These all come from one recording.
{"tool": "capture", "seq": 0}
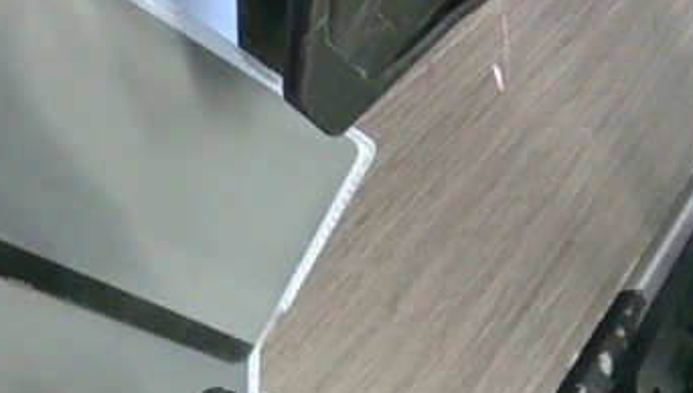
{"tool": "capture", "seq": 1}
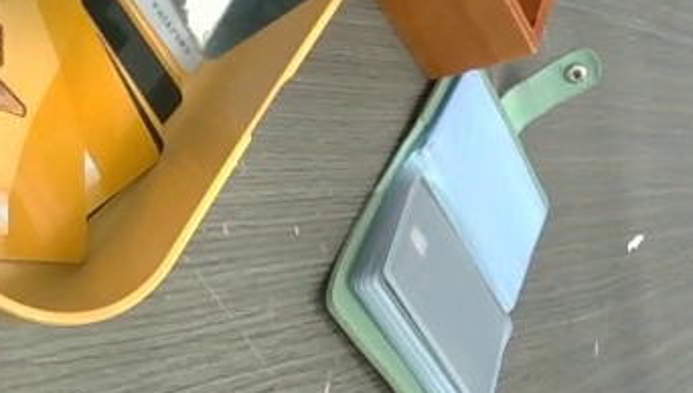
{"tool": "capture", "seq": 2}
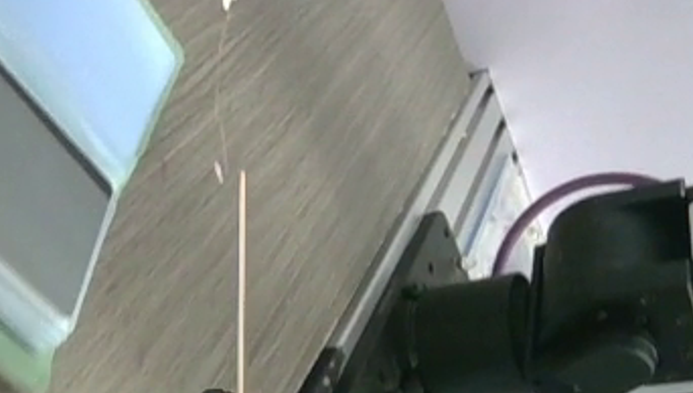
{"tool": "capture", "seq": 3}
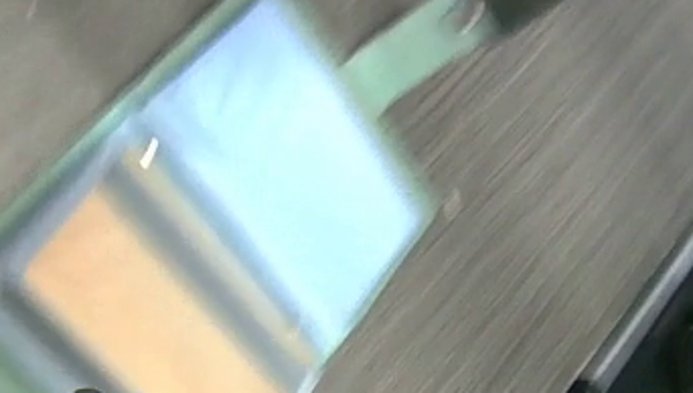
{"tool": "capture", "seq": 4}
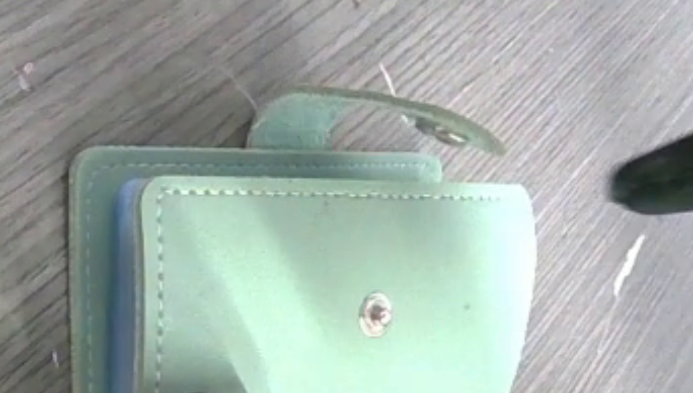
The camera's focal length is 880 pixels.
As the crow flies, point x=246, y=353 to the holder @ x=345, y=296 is 0.024 m.
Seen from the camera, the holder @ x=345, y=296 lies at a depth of 0.165 m.
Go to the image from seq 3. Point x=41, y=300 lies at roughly 0.199 m from the camera.
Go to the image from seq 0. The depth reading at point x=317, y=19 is 0.137 m.
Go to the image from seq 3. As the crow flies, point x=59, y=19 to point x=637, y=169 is 0.275 m.
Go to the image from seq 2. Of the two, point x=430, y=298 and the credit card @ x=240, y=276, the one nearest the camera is the credit card @ x=240, y=276.
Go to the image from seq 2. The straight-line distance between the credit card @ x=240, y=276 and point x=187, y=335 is 0.041 m.
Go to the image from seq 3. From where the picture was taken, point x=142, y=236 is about 0.224 m away.
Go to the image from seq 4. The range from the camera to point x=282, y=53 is 0.186 m.
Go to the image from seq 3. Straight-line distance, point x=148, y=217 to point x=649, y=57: 0.287 m.
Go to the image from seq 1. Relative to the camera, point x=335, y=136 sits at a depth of 0.329 m.
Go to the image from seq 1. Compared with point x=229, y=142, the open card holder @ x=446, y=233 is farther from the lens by 0.126 m.
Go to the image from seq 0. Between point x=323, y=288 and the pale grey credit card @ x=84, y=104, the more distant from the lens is point x=323, y=288.
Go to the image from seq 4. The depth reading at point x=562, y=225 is 0.285 m.
